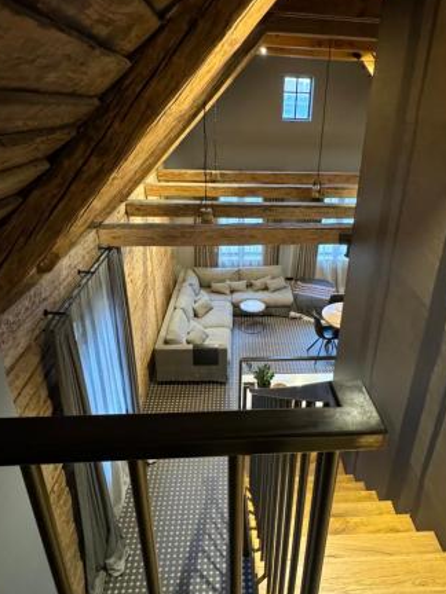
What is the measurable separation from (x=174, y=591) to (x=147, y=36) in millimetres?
3882

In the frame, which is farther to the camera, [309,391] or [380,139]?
[309,391]

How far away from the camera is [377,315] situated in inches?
114

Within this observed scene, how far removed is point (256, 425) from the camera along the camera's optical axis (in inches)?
23.3

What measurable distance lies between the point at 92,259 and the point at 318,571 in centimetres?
361

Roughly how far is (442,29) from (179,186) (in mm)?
4358

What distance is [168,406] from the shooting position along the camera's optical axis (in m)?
5.79

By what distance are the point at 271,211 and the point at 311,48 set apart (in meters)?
1.98

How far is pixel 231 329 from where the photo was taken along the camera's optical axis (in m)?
7.38

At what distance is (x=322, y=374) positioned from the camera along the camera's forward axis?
5.57 metres

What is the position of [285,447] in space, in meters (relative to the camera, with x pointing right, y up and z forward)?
(0.09, -0.21, 0.59)

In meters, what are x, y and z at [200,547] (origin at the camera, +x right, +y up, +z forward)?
(-0.18, -2.23, 3.91)

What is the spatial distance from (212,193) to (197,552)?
13.4 feet

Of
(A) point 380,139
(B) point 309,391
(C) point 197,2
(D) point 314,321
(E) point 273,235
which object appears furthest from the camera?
(D) point 314,321

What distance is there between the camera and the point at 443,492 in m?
2.03

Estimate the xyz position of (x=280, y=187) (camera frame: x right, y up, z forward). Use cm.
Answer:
(78, 143, 564)

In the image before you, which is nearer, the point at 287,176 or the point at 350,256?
the point at 350,256

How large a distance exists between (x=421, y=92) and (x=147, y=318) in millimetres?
4799

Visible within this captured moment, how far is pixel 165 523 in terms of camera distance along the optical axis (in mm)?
4104

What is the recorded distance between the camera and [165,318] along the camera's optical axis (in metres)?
7.06

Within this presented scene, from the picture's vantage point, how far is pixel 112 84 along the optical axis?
1.41 meters

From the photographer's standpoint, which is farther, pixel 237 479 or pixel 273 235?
pixel 273 235

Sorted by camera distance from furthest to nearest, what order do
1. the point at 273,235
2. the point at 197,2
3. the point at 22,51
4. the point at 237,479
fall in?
the point at 273,235
the point at 197,2
the point at 22,51
the point at 237,479
